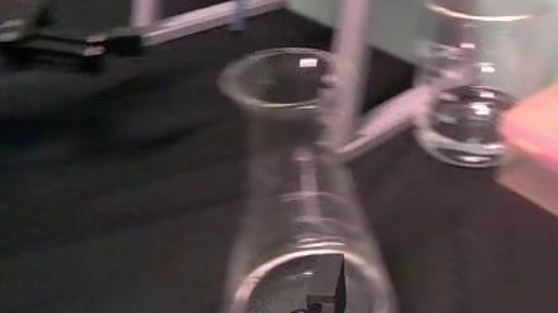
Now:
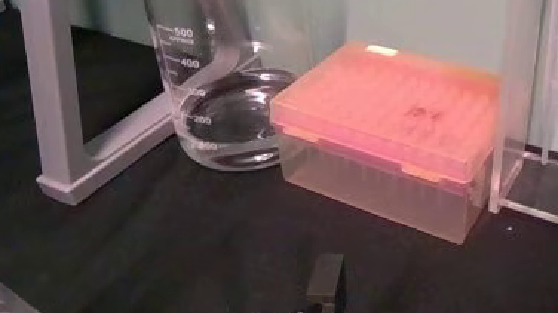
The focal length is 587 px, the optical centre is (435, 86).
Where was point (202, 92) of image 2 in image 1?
[448, 97]
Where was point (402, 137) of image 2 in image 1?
out of view
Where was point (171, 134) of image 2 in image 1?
[412, 125]
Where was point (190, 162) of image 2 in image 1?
[421, 150]
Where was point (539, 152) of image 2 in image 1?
out of view
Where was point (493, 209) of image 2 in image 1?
out of view
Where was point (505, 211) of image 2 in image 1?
out of view
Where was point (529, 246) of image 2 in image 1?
out of view
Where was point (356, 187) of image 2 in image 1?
out of view
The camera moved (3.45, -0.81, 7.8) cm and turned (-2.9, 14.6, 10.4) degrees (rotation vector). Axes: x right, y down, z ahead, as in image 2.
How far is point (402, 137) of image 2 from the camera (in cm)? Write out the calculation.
Match in image 1: out of view, so can't triangulate
Depth by eye ~ 28.7 cm
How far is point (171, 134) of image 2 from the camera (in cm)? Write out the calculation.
Match in image 1: (412, 125)
Lens distortion: small
With the camera's turn undone = (412, 125) rotated by (2.9, -14.6, -10.4) degrees = (264, 114)
Disparity in x = 264 - 171 = 93 px
Pixels from centre = 264 - 435 = -171 px
Depth = (focal length * move right - pixels from centre * move ahead) / disparity = (587 * 3.45 - (-171) * 7.8) / 93 = (2025.15 - (-1333.8)) / 93 = 3358.95 / 93 = 36.1 cm
